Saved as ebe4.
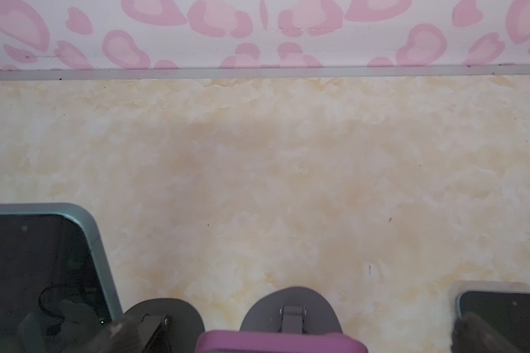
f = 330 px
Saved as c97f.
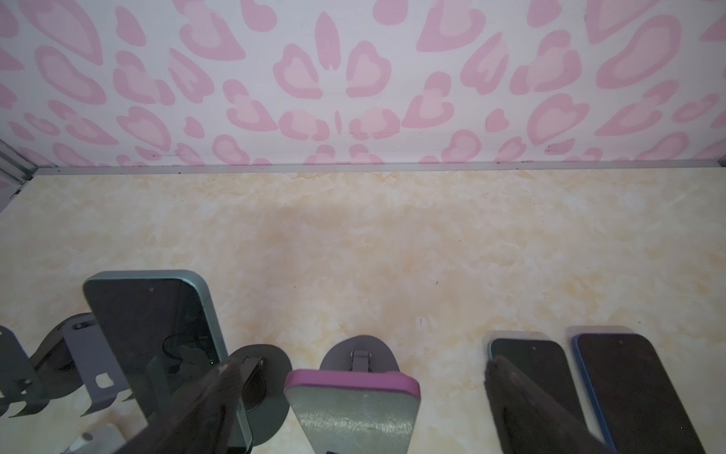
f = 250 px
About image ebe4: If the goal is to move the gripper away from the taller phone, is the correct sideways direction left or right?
Right
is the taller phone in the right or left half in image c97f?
Left
